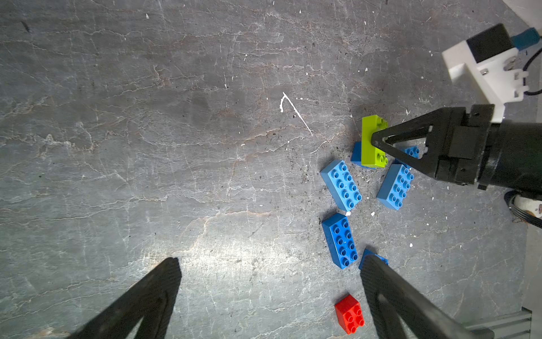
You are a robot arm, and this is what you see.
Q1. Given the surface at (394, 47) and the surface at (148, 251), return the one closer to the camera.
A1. surface at (148, 251)

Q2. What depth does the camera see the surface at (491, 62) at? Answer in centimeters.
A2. 17.7

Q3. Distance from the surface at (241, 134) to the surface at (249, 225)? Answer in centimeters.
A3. 10.8

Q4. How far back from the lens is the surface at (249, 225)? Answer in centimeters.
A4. 23.9

